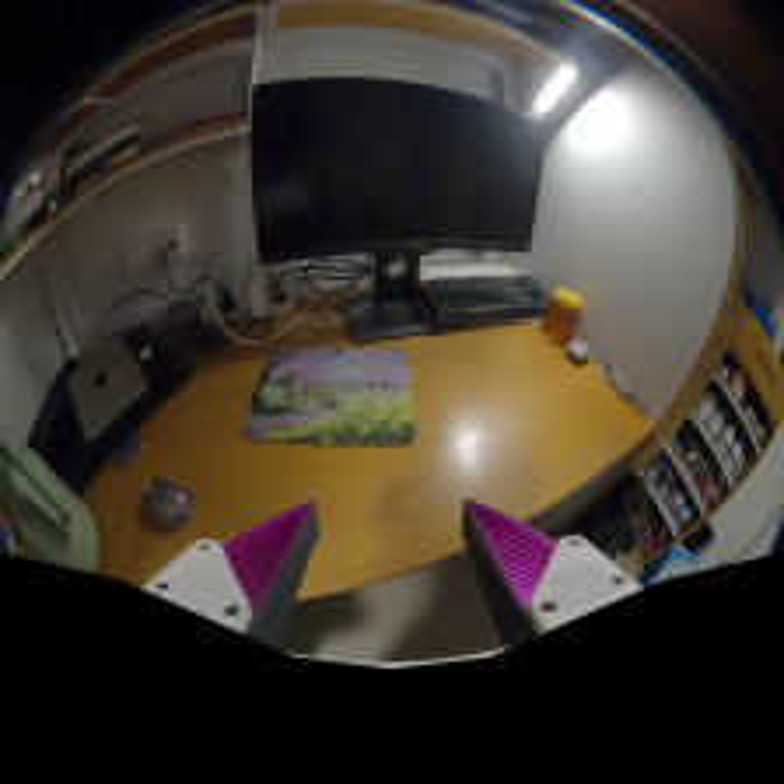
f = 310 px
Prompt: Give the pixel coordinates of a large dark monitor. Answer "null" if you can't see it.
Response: (393,162)

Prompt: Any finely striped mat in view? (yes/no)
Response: no

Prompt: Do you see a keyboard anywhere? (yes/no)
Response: yes

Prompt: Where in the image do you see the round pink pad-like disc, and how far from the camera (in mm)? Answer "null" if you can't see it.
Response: null

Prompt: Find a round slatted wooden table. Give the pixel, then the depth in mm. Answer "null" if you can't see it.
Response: null

